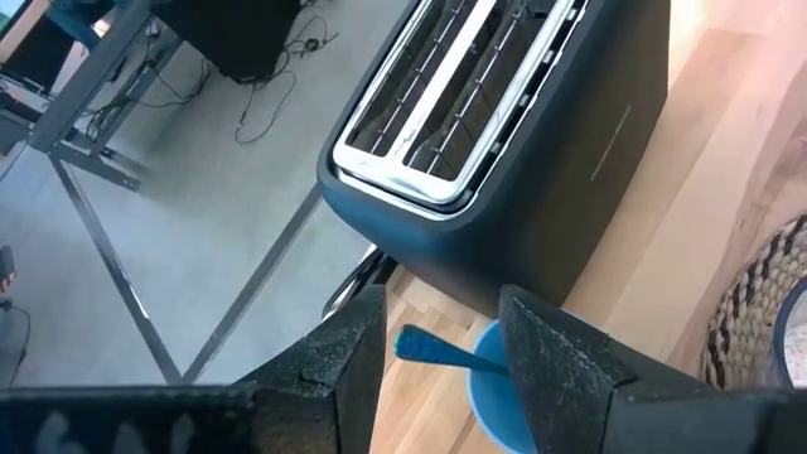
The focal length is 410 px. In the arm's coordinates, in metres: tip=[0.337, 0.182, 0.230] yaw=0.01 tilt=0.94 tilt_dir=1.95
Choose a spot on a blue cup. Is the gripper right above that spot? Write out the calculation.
Blue cup: at (506, 397)
Spot straight below the gripper: (568, 396)
Offset right in the picture ~ -0.026 m
Offset up in the picture ~ -0.008 m
Picture right, in the arm's axes = (cos(yaw), sin(yaw)) = (cos(0.01), sin(0.01)) = (1.000, 0.010)
Picture up, in the arm's axes = (-sin(yaw), cos(yaw)) = (-0.010, 1.000)
Move = offset right * picture right + offset up * picture up = -0.026 * (1.000, 0.010) + (-0.008) * (-0.010, 1.000) = (-0.026, -0.008) m
New position = tip + move = (0.337, 0.182) + (-0.026, -0.008) = (0.311, 0.174) m
Length of the move = sqrt((-0.026)**2 + (-0.008)**2) = 0.027 m
Lined up (within 0.02 m)? 0.027 >= 0.02, so no
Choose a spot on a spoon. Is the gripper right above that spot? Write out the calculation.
Spoon: at (449, 353)
Spot straight below the gripper: (568, 396)
Offset right in the picture ~ -0.042 m
Offset up in the picture ~ 0.010 m
Picture right, in the arm's axes = (cos(yaw), sin(yaw)) = (cos(0.01), sin(0.01)) = (1.000, 0.010)
Picture up, in the arm's axes = (-sin(yaw), cos(yaw)) = (-0.010, 1.000)
Move = offset right * picture right + offset up * picture up = -0.042 * (1.000, 0.010) + 0.010 * (-0.010, 1.000) = (-0.042, 0.010) m
New position = tip + move = (0.337, 0.182) + (-0.042, 0.010) = (0.295, 0.192) m
Length of the move = sqrt((-0.042)**2 + 0.010**2) = 0.043 m
Lined up (within 0.02 m)? 0.043 >= 0.02, so no
